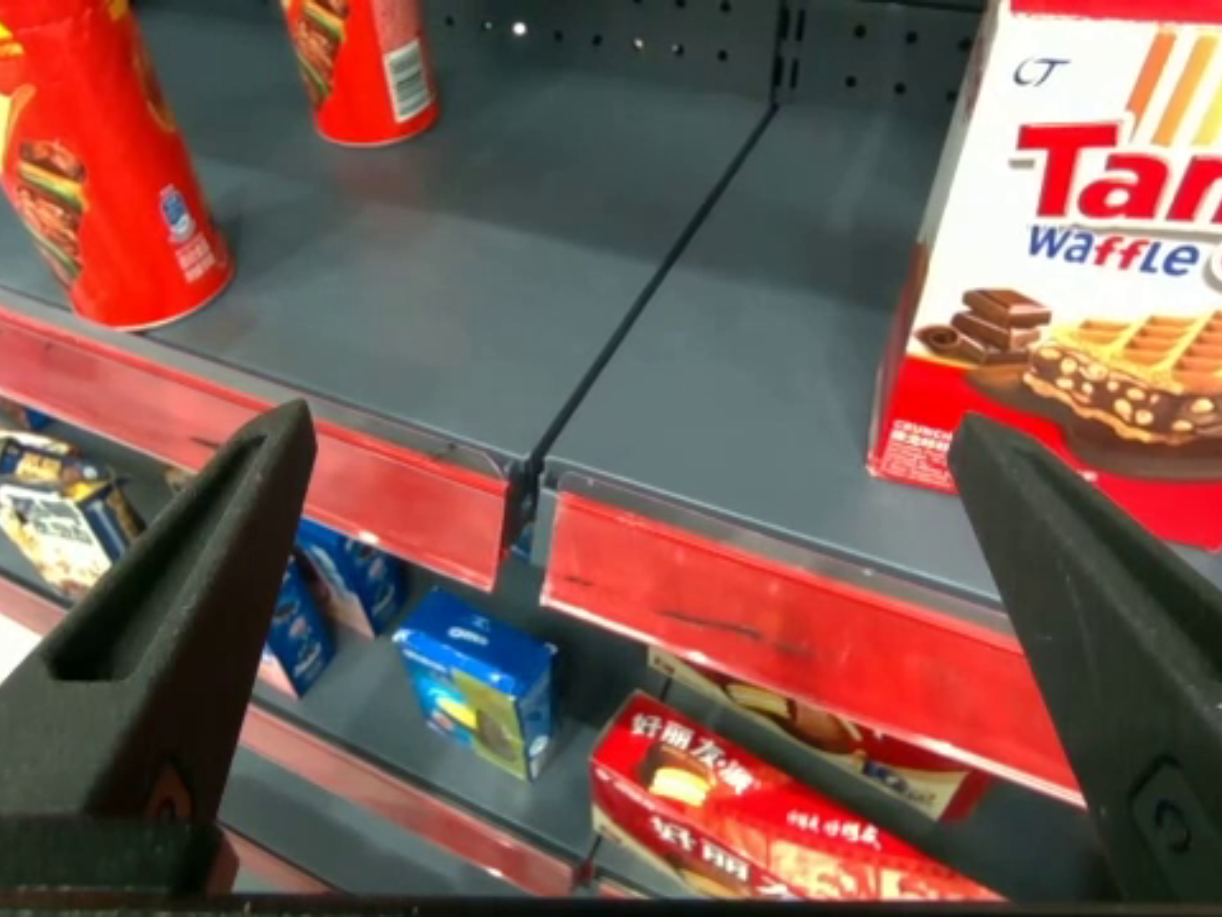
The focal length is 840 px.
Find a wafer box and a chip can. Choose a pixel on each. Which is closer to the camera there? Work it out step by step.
Wafer box: at (1144, 255), depth: about 19.3 cm
Chip can: at (75, 154), depth: about 29.6 cm
Depths: 19.3 < 29.6
Answer: wafer box
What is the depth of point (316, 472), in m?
0.316
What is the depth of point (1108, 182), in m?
0.185
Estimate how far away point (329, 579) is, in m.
0.669
